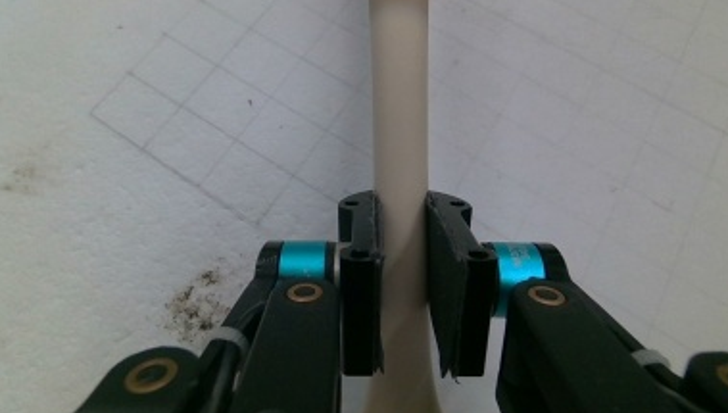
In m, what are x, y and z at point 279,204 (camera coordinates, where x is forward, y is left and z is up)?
(0.132, 0.027, 0.001)

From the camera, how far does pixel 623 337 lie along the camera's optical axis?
6.4 cm

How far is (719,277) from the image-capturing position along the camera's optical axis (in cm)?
13.3

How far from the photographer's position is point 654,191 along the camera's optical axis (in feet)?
0.462

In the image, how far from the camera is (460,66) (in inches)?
5.97

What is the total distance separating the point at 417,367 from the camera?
0.098 metres

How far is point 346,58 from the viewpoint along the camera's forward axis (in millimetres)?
151

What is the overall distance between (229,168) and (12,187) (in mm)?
68

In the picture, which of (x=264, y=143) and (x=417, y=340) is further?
(x=264, y=143)

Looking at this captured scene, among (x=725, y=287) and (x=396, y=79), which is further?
(x=725, y=287)

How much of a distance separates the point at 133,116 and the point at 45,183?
0.112ft

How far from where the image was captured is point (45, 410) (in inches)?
4.35

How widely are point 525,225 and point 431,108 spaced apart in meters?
0.051

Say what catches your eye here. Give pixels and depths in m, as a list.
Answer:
- pale handle (400, 121): 0.107 m

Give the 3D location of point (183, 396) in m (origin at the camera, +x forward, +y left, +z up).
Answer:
(0.052, 0.023, -0.024)

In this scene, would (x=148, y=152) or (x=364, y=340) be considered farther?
(x=148, y=152)

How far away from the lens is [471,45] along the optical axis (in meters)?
0.155

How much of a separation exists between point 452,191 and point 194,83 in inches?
3.78
